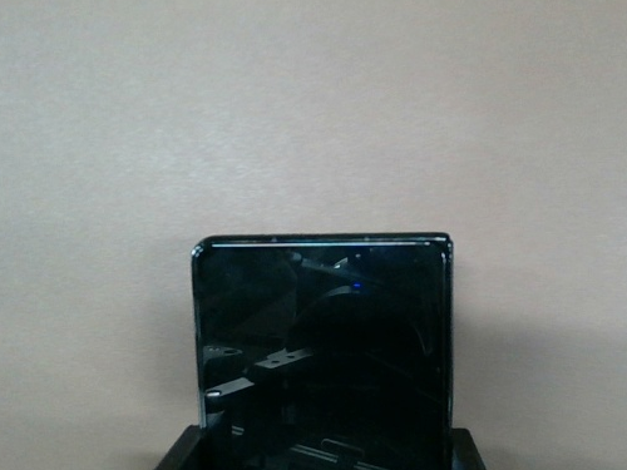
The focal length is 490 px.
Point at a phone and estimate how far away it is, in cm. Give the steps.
Position in the image: (325, 331)
Edge pixels: (200, 395), (450, 395)
Apparent size = 450 − 200 = 250 px
Physical size ≈ 6.9 cm
Depth = focal length × physical size / apparent size = 490 × 6.9 / 250 = 13.5 cm
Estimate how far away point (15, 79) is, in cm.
15.8
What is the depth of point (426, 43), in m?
0.17
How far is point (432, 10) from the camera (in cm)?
16.5
